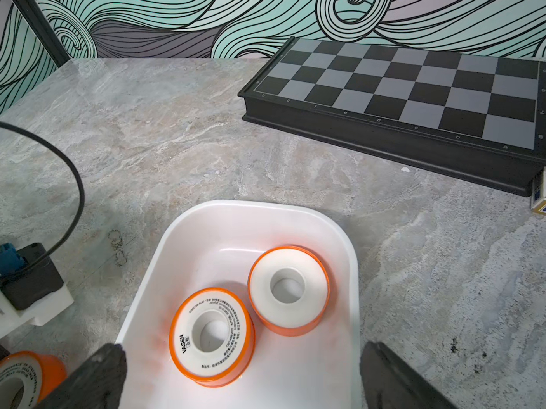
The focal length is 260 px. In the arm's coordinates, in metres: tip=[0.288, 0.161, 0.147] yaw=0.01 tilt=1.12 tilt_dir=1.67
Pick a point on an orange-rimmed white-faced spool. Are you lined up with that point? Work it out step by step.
Orange-rimmed white-faced spool: pixel (213, 331)
Going straight down, the gripper lands at: (269, 391)
Error right in the image: about -0.047 m
Error up in the image: about 0.040 m
Image right, in the arm's axes = (cos(yaw), sin(yaw)) = (cos(0.01), sin(0.01)) = (1.000, 0.010)
Image up, in the arm's axes = (-sin(yaw), cos(yaw)) = (-0.010, 1.000)
Move = error right * image right + error up * image up = -0.047 * (1.000, 0.010) + 0.040 * (-0.010, 1.000) = (-0.047, 0.040) m
Target = tip + move = (0.288, 0.161) + (-0.047, 0.040) = (0.241, 0.201) m
Length of the move = sqrt((-0.047)^2 + 0.040^2) = 0.062 m
Lined up (within 0.02 m)? 0.062 >= 0.02, so no
